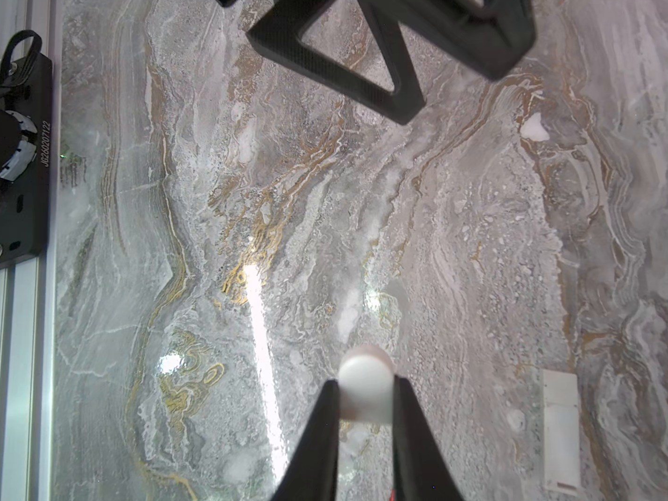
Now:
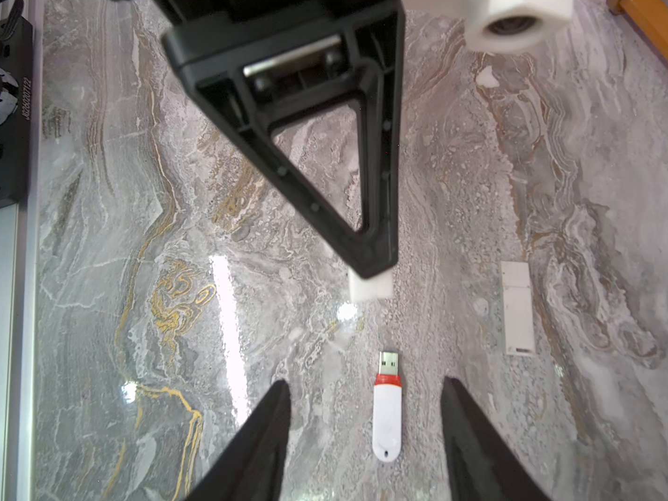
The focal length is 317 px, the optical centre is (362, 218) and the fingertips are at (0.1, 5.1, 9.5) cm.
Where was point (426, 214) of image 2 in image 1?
[455, 299]
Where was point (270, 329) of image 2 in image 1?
[278, 421]
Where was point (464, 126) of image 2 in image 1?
[503, 189]
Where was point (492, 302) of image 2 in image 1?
[530, 415]
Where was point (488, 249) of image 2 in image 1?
[528, 348]
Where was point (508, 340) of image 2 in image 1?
[547, 471]
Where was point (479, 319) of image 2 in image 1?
[514, 436]
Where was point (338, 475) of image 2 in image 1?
out of view
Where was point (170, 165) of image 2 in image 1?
[181, 223]
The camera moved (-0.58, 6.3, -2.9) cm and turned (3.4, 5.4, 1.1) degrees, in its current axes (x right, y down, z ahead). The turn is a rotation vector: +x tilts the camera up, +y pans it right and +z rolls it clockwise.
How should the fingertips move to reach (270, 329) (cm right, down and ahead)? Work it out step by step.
Match in image 1: (278, 421)
Lens distortion: small
With the camera's turn undone = (278, 421) rotated by (-3.4, -5.4, -1.1) degrees = (245, 457)
Parallax in y = 457 − 329 = 128 px
Pixels from centre = 457 − 218 = 239 px
Depth = (focal length × move down − pixels from centre × move ahead) / parallax = (317 × 6.3 − 239 × (-2.9)) / 128 = (1997.1 − (-693.1)) / 128 = 2690.2 / 128 = 21.0 cm
Right of the camera ≈ -6.1 cm
Down from the camera ≈ 6.9 cm
Offset = (right, down, depth) − fingertips = (-6.1, 6.9, 21.0) − (0.1, 5.1, 9.5) = (-6.2, 1.8, 11.5) cm
Between the fingers? no
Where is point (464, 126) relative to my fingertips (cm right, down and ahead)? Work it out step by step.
Match in image 1: (503, 189)
Lens distortion: small
With the camera's turn undone = (503, 189) rotated by (-3.4, -5.4, -1.1) degrees = (468, 206)
Parallax in y = 206 − 126 = 80 px
Pixels from centre = 206 − 218 = -12 px
Depth = (focal length × move down − pixels from centre × move ahead) / parallax = (317 × 6.3 − (-12) × (-2.9)) / 80 = (1997.1 − 34.8) / 80 = 1962.3 / 80 = 24.5 cm
Right of the camera ≈ 7.9 cm
Down from the camera ≈ -6.7 cm
Offset = (right, down, depth) − fingertips = (7.9, -6.7, 24.5) − (0.1, 5.1, 9.5) = (7.8, -11.8, 15.0) cm
Between the fingers? no
